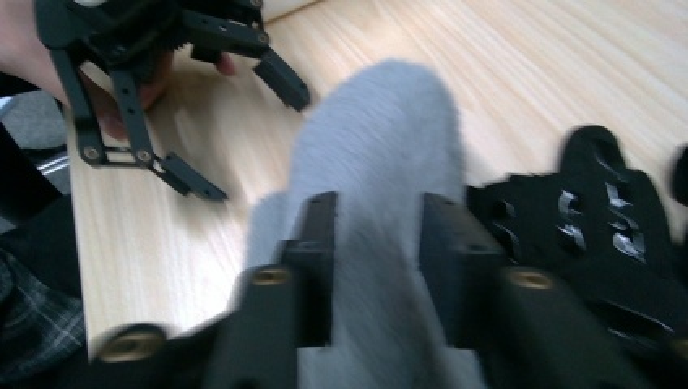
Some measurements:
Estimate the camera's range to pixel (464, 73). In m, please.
0.239 m.
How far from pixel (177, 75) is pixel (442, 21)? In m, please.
0.210 m.
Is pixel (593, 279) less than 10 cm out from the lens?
No.
